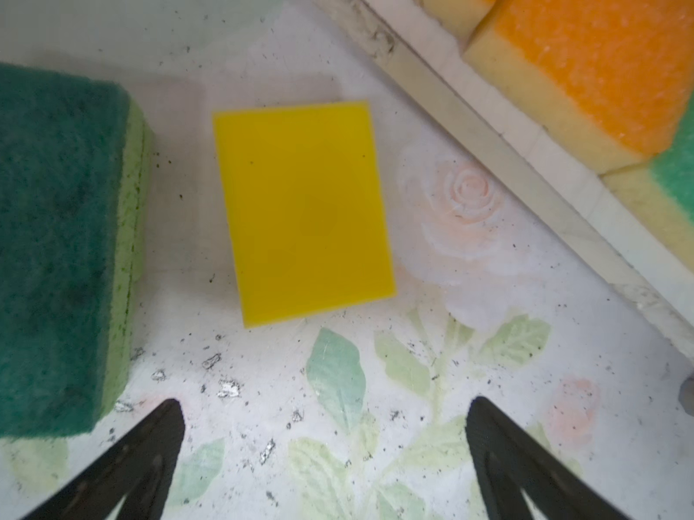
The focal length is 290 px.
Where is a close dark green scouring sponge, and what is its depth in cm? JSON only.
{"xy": [15, 243], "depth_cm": 9.5}
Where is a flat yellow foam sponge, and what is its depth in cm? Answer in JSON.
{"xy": [304, 211], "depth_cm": 12.6}
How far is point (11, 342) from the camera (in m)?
0.094
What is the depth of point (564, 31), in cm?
8.9
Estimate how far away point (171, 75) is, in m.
0.144
